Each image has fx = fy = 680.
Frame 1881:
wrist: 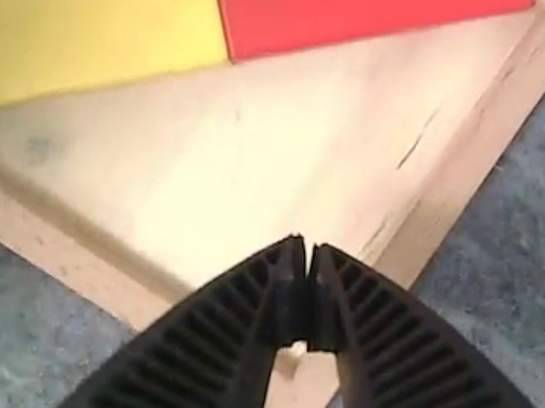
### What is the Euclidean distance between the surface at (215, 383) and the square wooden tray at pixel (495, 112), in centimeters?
Going straight from the surface at (215, 383) to the square wooden tray at pixel (495, 112) covers 8.9cm.

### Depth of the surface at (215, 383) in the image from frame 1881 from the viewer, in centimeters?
The surface at (215, 383) in the image from frame 1881 is at a depth of 9.5cm.

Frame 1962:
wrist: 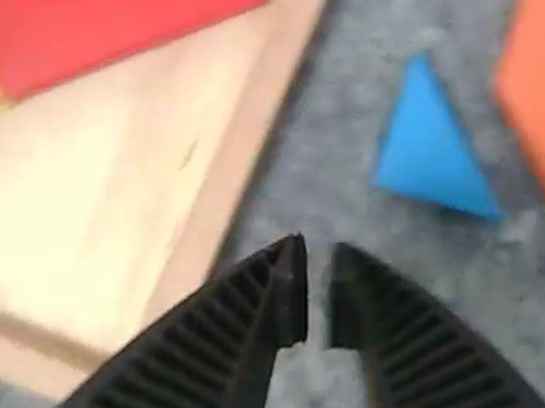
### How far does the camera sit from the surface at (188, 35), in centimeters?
Relative to the camera, the surface at (188, 35) sits at a depth of 17.6cm.

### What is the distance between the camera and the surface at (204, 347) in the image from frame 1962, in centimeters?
The camera sees the surface at (204, 347) in the image from frame 1962 at a depth of 9.9cm.

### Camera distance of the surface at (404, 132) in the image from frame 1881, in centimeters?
The surface at (404, 132) in the image from frame 1881 sits 15.6cm from the camera.

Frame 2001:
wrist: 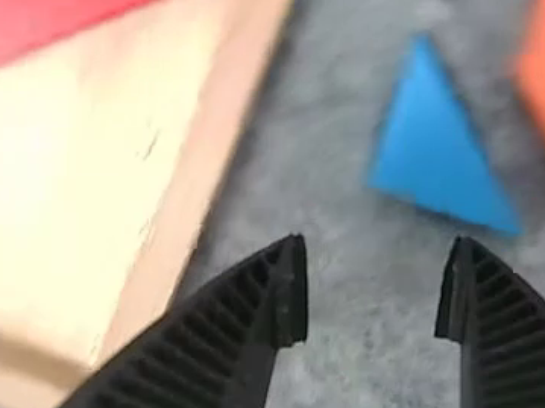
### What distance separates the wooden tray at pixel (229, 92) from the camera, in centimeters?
The camera is separated from the wooden tray at pixel (229, 92) by 14.0cm.

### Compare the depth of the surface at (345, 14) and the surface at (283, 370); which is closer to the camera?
In this photo, of the surface at (345, 14) and the surface at (283, 370), the one closer to the camera is the surface at (345, 14).

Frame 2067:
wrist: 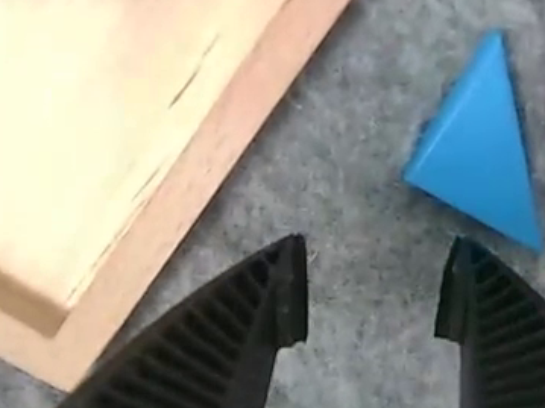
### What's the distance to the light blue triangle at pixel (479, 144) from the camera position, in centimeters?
Along the camera's viewing axis, the light blue triangle at pixel (479, 144) is 13.2cm out.

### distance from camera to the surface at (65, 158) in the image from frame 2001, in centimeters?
The depth of the surface at (65, 158) in the image from frame 2001 is 15.4cm.

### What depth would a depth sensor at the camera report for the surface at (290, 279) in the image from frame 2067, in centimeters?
The picture puts the surface at (290, 279) in the image from frame 2067 at a depth of 11.7cm.

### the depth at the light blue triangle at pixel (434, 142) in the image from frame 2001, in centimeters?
The light blue triangle at pixel (434, 142) in the image from frame 2001 lies at roughly 13.9cm from the camera.

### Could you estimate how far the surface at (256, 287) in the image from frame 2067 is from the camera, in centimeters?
In camera coordinates, the surface at (256, 287) in the image from frame 2067 has a depth of 11.4cm.

